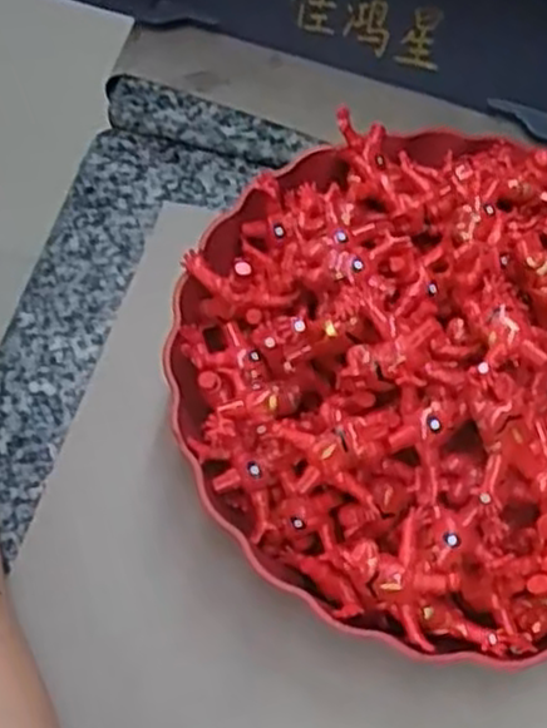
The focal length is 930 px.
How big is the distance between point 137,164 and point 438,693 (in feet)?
1.00

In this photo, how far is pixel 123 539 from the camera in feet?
1.27

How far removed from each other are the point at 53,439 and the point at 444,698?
19.9cm

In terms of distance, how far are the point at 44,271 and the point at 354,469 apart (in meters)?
0.20

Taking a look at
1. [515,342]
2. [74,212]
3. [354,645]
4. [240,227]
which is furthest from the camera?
[74,212]

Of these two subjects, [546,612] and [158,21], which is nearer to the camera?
[546,612]

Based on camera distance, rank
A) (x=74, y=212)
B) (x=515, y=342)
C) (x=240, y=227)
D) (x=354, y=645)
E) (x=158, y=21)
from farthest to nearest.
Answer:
(x=158, y=21) > (x=74, y=212) > (x=240, y=227) > (x=354, y=645) > (x=515, y=342)

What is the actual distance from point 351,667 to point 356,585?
0.06 metres

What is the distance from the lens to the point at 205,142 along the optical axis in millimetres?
510

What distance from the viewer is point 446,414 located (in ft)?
1.08

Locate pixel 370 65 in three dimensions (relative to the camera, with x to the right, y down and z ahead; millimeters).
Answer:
(55, -167, 530)

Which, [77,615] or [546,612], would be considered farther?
[77,615]

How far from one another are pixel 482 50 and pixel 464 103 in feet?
0.14

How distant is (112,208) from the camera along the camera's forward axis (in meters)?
0.48

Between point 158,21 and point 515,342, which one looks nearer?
point 515,342

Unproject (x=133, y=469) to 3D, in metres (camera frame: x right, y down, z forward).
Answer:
(-0.059, 0.045, 0.398)

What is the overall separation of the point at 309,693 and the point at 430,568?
81 mm

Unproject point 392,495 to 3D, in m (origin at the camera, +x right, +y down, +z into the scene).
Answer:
(0.044, 0.049, 0.341)

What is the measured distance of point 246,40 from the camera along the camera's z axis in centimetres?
54.4

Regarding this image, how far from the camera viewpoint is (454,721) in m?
0.35

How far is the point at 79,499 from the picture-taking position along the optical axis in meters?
0.40

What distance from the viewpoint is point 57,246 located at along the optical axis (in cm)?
46.3

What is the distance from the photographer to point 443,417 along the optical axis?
330 mm
